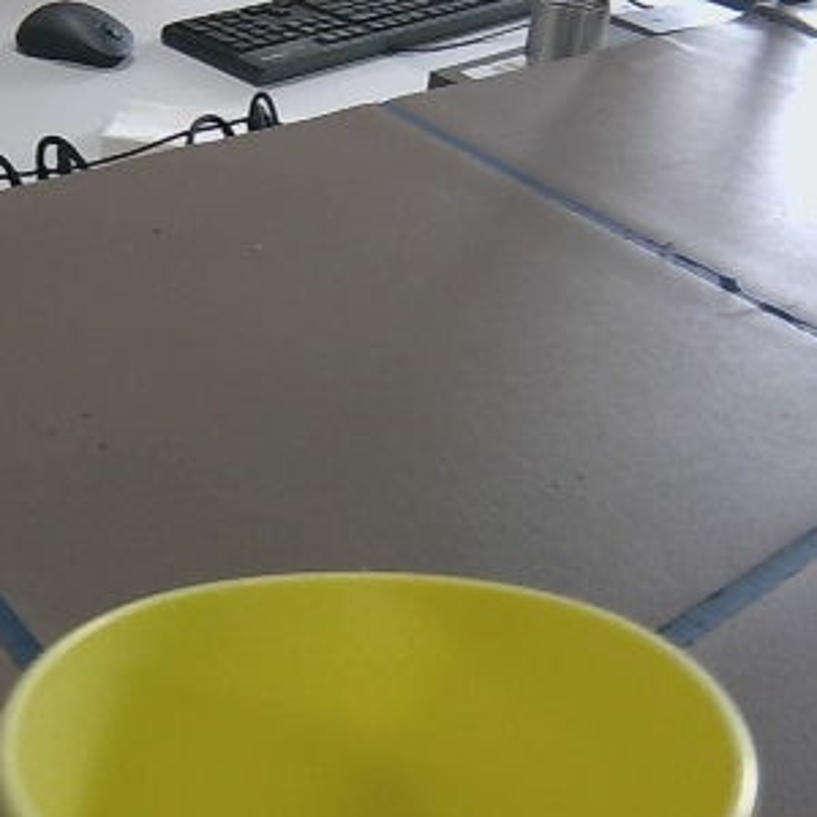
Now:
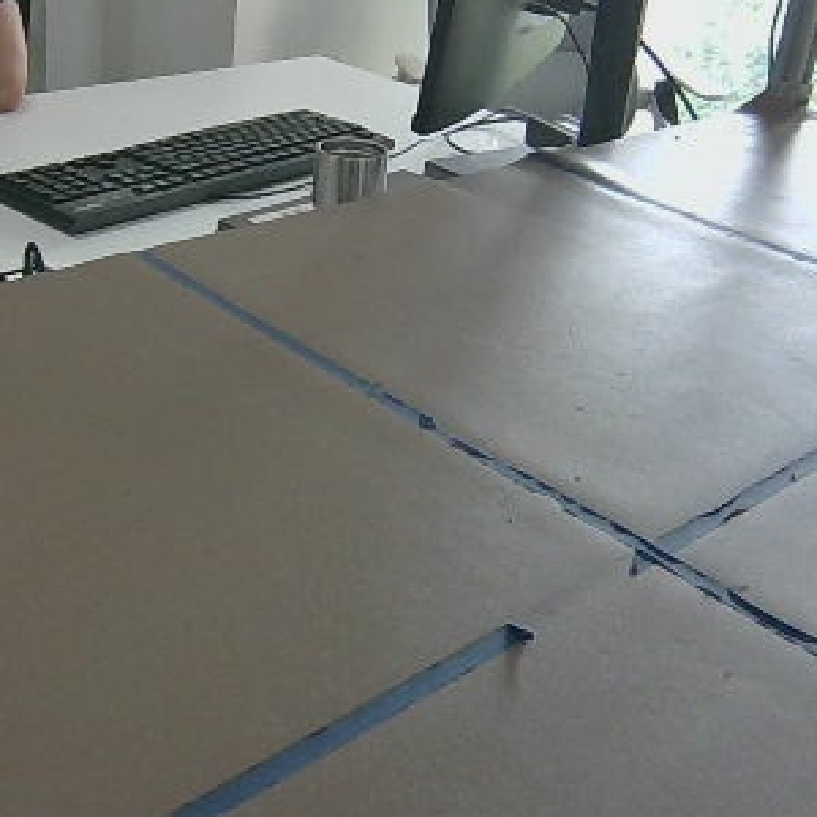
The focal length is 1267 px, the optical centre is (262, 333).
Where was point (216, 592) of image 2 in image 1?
[570, 451]
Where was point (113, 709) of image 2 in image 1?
[507, 564]
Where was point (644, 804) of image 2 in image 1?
out of view
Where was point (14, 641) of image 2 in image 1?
[387, 493]
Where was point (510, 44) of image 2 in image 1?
out of view
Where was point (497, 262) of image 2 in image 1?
[746, 121]
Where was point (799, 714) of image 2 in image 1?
out of view
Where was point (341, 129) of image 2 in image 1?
out of view
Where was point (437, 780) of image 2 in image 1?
out of view
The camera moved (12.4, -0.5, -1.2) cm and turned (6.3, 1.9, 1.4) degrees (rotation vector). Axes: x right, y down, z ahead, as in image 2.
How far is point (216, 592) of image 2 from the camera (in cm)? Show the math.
In image 1: (570, 451)
Lens distortion: small
Corrected for the turn = (570, 451) rotated by (-6.3, -1.9, -1.4) degrees = (535, 585)
Shift in x = 535 − 216 = 319 px
Pixels from centre = 535 − 262 = 273 px
Depth = (focal length × move right − pixels from centre × move ahead) ÷ shift = (1267 × 12.4 − 273 × (-1.2)) ÷ 319 = (15710.8 − (-327.6)) ÷ 319 = 16038.4 ÷ 319 = 50.3 cm
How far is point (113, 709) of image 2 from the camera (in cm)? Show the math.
In image 1: (507, 564)
Lens distortion: small
Corrected for the turn = (507, 564) rotated by (-6.3, -1.9, -1.4) degrees = (477, 704)
Shift in x = 477 − 113 = 364 px
Pixels from centre = 477 − 262 = 215 px
Depth = (focal length × move right − pixels from centre × move ahead) ÷ shift = (1267 × 12.4 − 215 × (-1.2)) ÷ 364 = (15710.8 − (-258)) ÷ 364 = 15968.8 ÷ 364 = 43.9 cm
